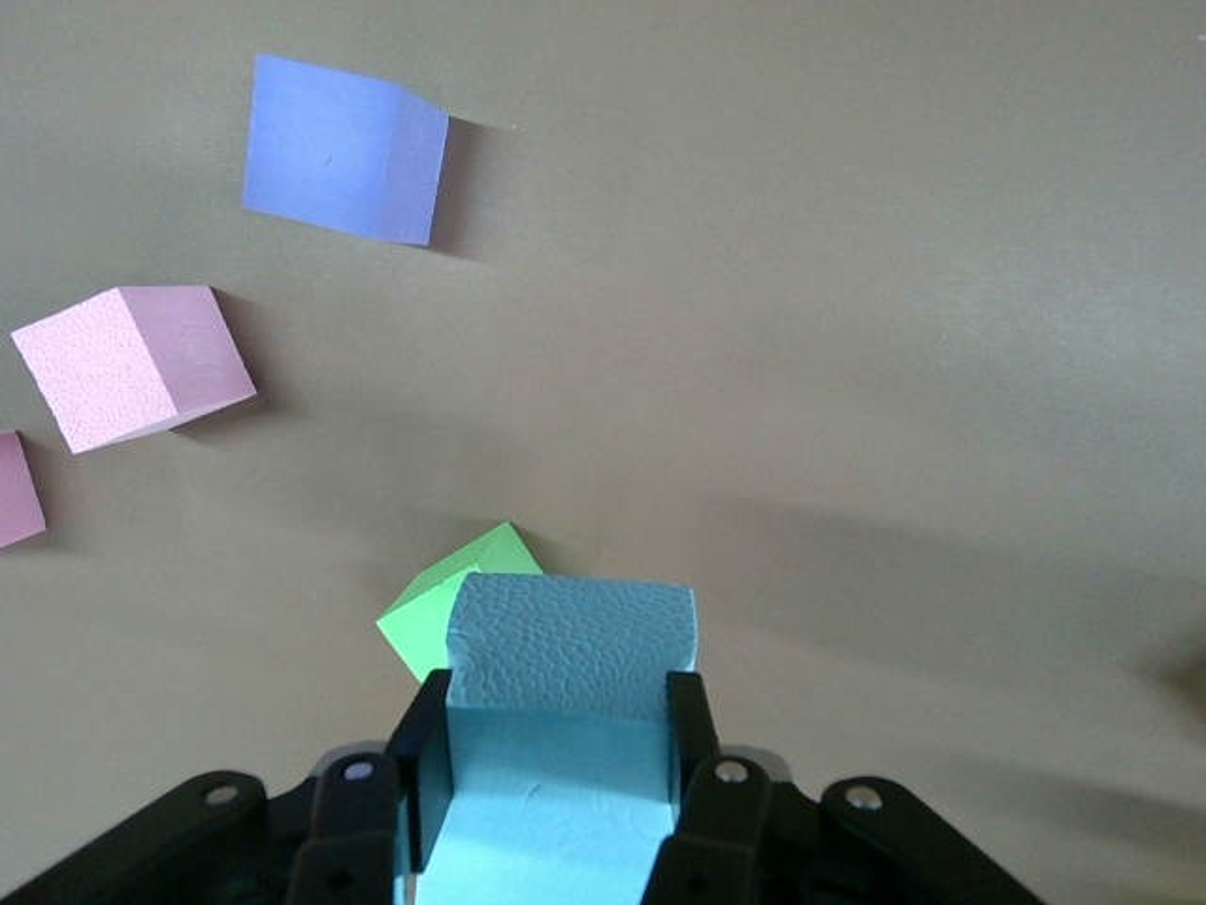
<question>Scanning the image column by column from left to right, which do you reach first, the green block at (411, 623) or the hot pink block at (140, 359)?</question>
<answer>the hot pink block</answer>
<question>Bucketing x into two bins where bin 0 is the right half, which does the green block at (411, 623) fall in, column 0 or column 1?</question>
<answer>column 1</answer>
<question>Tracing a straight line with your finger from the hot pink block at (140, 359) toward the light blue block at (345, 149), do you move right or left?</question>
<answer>right</answer>
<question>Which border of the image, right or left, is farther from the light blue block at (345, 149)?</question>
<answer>right</answer>
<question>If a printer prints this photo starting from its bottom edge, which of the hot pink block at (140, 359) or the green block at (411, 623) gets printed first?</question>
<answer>the green block</answer>
